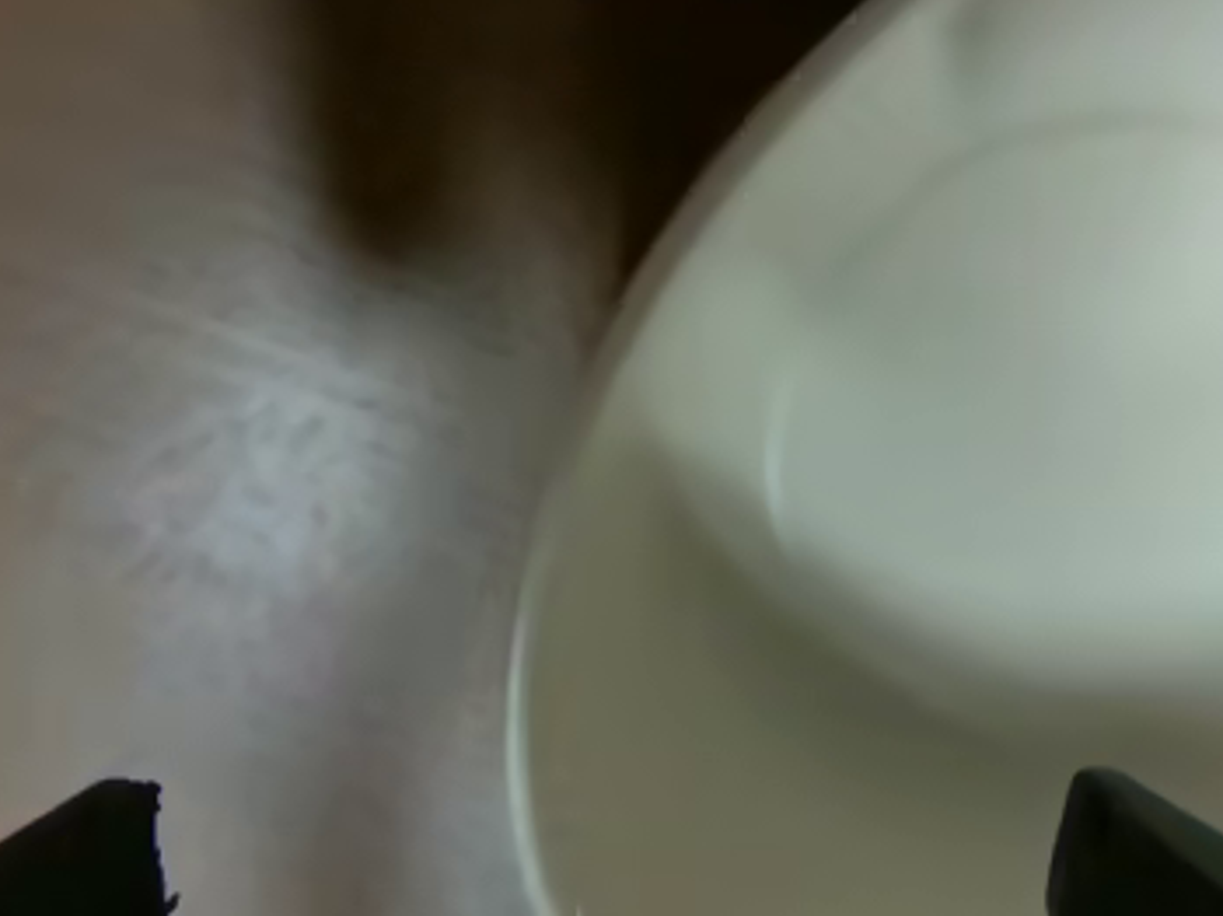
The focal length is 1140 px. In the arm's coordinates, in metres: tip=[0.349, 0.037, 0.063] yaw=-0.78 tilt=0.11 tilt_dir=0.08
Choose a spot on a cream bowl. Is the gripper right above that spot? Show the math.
Cream bowl: pixel (1137, 466)
Where the gripper would land: (540, 480)
Error right in the picture ≈ 0.090 m
Error up in the picture ≈ 0.000 m
Picture right, in the arm's axes = (cos(yaw), sin(yaw)) = (cos(-0.78), sin(-0.78)) = (0.711, -0.703)
Picture up, in the arm's axes = (-sin(yaw), cos(yaw)) = (0.703, 0.711)
Move = error right × picture right + error up × picture up = 0.090 × (0.711, -0.703) + 0.000 × (0.703, 0.711) = (0.064, -0.063) m
New position = tip + move = (0.349, 0.037) + (0.064, -0.063) = (0.413, -0.026) m
Distance to move = √(0.064² + (-0.063)²) = 0.090 m
Lined up (within 0.02 m)? 0.090 ≥ 0.02, so no
